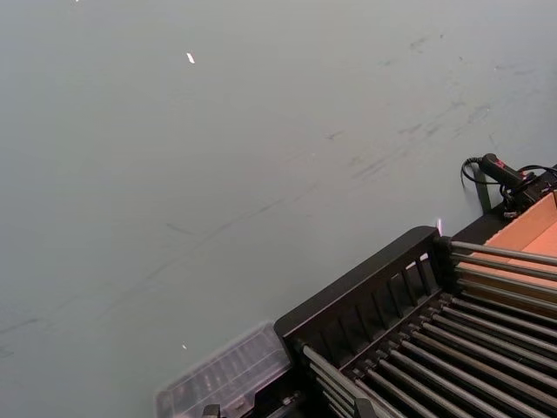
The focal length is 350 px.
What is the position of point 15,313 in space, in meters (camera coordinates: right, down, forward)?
(-0.262, 0.103, 0.337)

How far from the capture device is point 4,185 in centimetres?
31.5

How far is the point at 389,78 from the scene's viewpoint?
0.451 metres

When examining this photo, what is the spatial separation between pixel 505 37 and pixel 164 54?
50.8 centimetres

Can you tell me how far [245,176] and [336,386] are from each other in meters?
0.230

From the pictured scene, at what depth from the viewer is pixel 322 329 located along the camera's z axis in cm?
36.5

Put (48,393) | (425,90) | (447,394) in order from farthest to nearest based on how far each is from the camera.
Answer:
(425,90) → (48,393) → (447,394)

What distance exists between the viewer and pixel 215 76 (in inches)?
14.19

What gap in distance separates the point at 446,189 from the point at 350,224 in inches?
7.04

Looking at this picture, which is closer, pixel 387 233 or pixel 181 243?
pixel 181 243

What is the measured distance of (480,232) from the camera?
0.523 m

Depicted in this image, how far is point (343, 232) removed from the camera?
45.8 centimetres

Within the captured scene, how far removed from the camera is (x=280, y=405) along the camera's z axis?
0.365 meters

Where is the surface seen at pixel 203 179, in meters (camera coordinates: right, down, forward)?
(-0.085, -0.032, 0.376)

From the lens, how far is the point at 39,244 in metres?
0.332

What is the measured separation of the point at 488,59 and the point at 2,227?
2.153 feet

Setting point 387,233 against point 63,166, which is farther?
point 387,233

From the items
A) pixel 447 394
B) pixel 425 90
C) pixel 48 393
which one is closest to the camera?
pixel 447 394

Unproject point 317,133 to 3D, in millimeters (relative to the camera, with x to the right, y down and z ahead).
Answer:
(43, -92, 420)

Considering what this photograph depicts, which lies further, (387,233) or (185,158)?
(387,233)

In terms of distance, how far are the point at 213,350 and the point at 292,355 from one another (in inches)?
4.42

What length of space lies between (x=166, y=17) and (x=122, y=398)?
41.0cm

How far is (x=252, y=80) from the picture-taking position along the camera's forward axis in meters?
0.376
